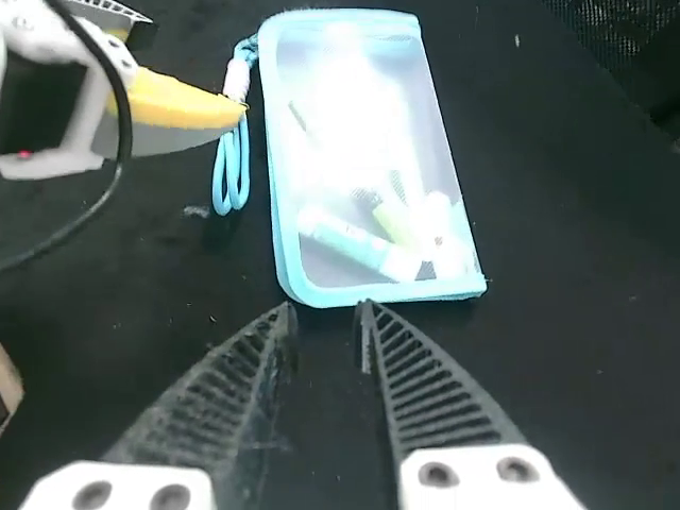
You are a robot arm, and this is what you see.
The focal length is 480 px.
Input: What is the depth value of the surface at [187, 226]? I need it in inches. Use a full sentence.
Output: The distance between the lens and the surface at [187, 226] is 11.7 in.
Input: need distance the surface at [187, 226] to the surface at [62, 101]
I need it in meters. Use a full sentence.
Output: The surface at [187, 226] and the surface at [62, 101] sit about 0.166 m from each other.
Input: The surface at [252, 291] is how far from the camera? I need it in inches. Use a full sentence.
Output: The z-distance from the camera to the surface at [252, 291] is 11.5 in.
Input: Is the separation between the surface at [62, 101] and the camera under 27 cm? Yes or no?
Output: yes
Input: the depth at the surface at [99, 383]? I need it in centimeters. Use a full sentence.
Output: The surface at [99, 383] sits 25.5 cm from the camera.
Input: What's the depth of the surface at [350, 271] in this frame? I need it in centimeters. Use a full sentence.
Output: The surface at [350, 271] lies at roughly 31.5 cm from the camera.
